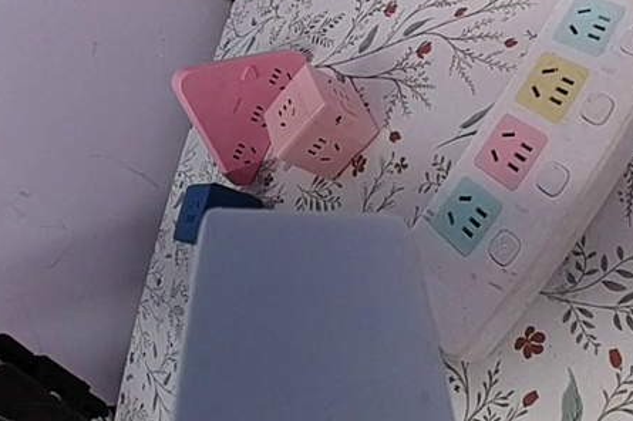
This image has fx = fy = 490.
In a photo editor, should I drag the pink cube @ 322,124 left or right to bring it horizontally closer to the navy cube @ 205,195?
left
If the arm was aimed at the navy cube @ 205,195 but stopped at the pink cube @ 322,124, on which side of its target did it miss, left or right?
right
A graduated filter darkens the photo progressively toward its bottom edge. Which of the pink cube @ 322,124 or the navy cube @ 205,195 gets darkened more?
the navy cube
